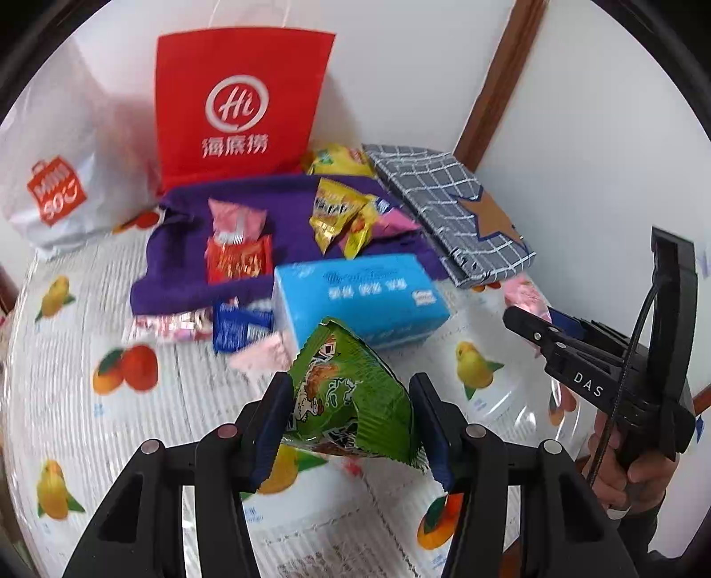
Operator: Of the point at column 547, row 262 and the point at column 372, row 313, which one is farther from the camera? Reply in plain English.
Robot: Farther: the point at column 547, row 262
Operator: Quick sanity check: the point at column 131, row 209 more than 10 cm out from the camera?
Robot: yes
Operator: closer to camera: the point at column 434, row 234 or the point at column 457, row 502? Reply in plain English.
Robot: The point at column 457, row 502 is closer to the camera.
Operator: Give the 3D distance separating the point at column 131, row 209 and the point at column 434, row 234. Reply in plain English.
Robot: approx 46.0 cm
Operator: How far does the camera sit from the point at column 432, row 344? Reply in plain English.
Robot: About 30.2 cm.
Operator: What's the z-distance of the point at column 311, row 515 from the camera? Reply in plain English.
Robot: The point at column 311, row 515 sits about 16.7 cm away.
